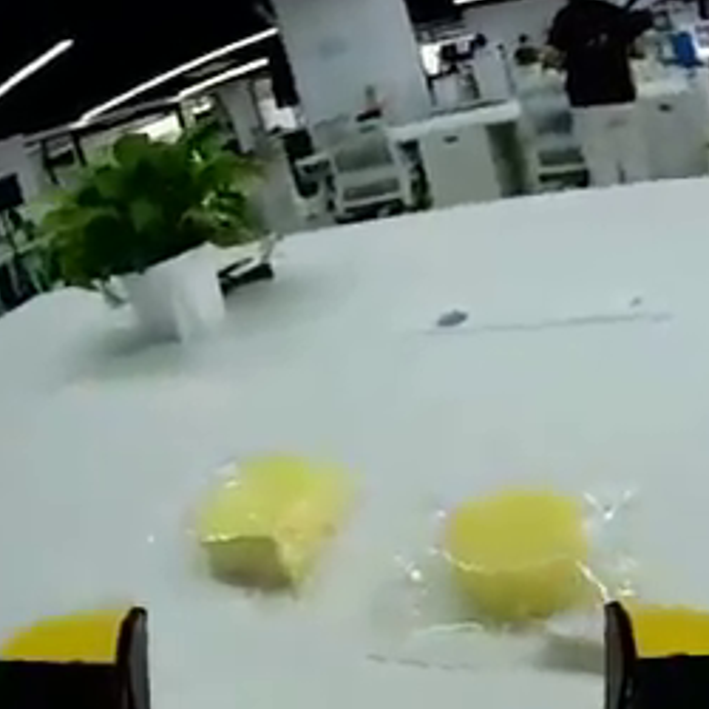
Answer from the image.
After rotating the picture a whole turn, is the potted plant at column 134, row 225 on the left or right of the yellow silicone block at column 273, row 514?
Left
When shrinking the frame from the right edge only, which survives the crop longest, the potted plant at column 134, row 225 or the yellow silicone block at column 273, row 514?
The potted plant
